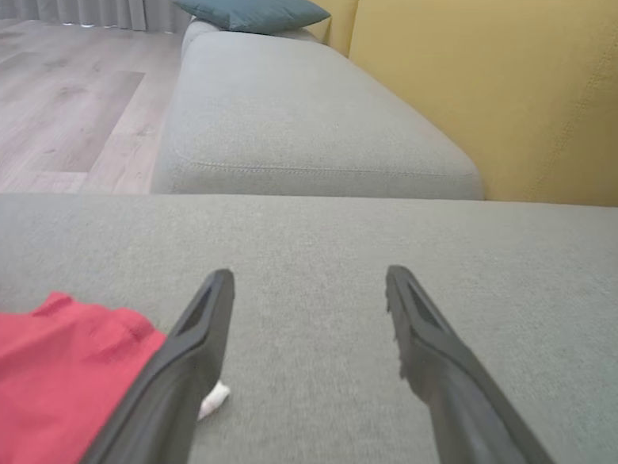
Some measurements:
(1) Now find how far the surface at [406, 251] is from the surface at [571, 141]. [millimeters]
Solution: 438 mm.
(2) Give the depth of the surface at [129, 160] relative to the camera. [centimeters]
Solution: 124.3 cm.
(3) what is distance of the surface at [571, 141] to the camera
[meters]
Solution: 0.603 m.
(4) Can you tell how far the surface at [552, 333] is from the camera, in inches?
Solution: 11.1 in.
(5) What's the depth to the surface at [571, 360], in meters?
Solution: 0.263 m.
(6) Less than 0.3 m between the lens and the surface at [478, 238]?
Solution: No.
